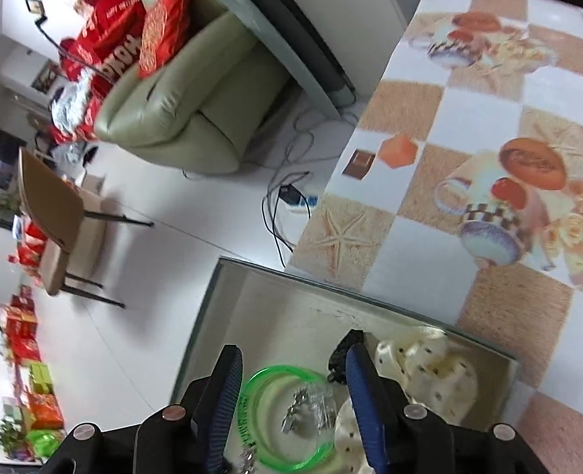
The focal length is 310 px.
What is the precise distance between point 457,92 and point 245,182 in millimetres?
1018

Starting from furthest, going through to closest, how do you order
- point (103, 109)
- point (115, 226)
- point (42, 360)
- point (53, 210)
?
1. point (42, 360)
2. point (115, 226)
3. point (103, 109)
4. point (53, 210)

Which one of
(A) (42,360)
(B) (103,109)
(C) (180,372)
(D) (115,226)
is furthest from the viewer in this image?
(A) (42,360)

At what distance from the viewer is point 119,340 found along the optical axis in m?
1.344

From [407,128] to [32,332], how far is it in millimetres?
3917

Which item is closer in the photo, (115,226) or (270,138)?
(270,138)

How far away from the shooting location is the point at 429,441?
5.7 cm

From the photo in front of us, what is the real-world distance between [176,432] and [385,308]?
12.4 centimetres

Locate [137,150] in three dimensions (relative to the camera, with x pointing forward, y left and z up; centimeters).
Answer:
(118.8, 65.7, 39.1)

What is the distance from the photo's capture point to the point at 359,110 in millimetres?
999

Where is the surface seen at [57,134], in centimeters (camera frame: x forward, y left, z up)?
(290.7, 287.9, 139.4)

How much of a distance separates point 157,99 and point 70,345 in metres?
1.949

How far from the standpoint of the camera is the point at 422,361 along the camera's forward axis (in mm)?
121

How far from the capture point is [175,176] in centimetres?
149.4

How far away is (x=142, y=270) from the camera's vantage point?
54.85 inches

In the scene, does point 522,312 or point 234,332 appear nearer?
point 522,312

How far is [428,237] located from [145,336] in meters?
1.347

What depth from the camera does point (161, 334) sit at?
3.826ft

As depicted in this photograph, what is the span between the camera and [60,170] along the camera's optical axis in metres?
3.310

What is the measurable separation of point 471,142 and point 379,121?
78 mm

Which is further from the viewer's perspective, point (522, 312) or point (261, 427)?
point (261, 427)

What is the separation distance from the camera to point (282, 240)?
97.4 centimetres

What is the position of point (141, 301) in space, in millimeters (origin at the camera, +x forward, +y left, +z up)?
(1325, 714, -287)
